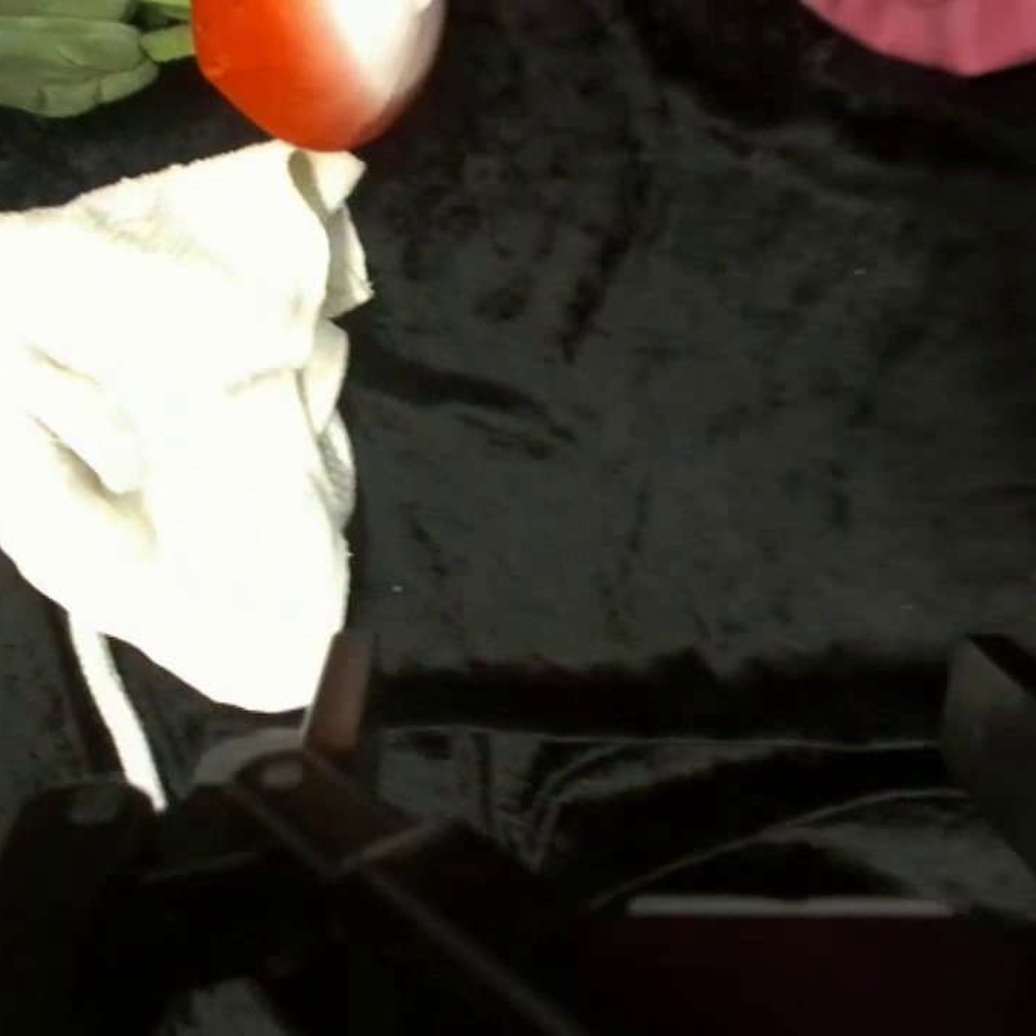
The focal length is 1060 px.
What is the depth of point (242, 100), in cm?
32.7
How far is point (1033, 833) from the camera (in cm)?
13.6
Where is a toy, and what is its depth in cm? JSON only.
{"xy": [312, 65], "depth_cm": 31.2}
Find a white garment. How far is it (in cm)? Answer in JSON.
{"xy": [161, 417], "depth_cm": 39.5}
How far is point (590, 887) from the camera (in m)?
0.434
